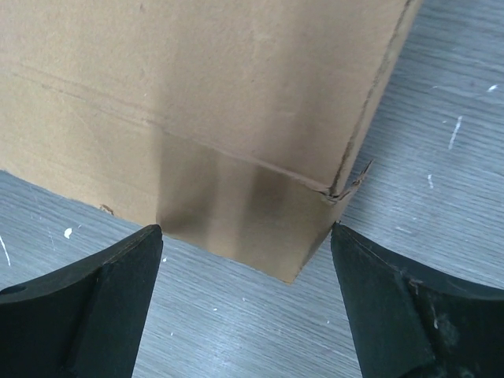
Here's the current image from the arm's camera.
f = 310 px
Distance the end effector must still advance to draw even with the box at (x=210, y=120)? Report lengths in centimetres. 1.3 centimetres.
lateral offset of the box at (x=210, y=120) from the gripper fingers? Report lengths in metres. 0.012 metres left.
